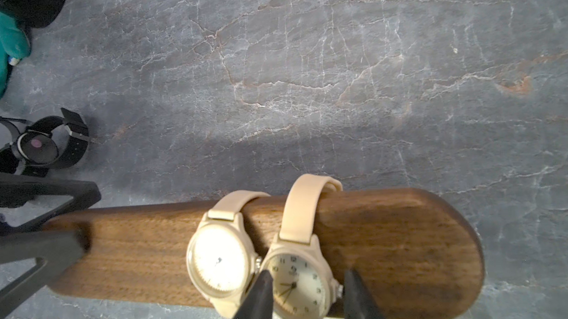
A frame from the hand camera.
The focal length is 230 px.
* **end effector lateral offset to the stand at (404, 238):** right: 3.6 centimeters
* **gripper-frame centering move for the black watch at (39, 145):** left: 31.7 centimeters, then down: 2.9 centimeters
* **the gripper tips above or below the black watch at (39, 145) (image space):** below
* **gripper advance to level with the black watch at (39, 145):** 18.4 centimeters
